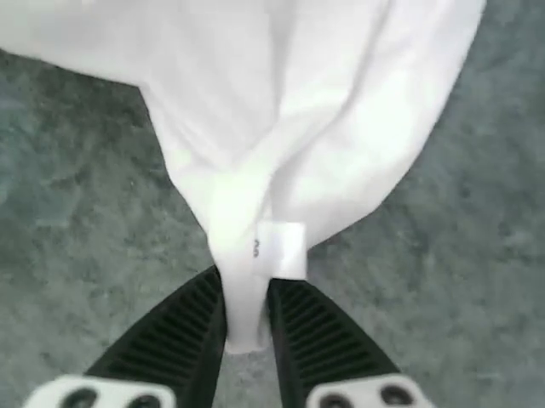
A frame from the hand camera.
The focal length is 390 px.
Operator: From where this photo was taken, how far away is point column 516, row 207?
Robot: 14.9 centimetres.
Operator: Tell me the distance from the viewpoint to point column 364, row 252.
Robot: 16.0 centimetres.
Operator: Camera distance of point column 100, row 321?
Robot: 18.3 centimetres.
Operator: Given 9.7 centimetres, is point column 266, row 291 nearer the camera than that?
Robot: Nope.
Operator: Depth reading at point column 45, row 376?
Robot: 20.4 centimetres.
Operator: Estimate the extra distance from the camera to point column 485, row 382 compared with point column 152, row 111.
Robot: 6.7 centimetres.
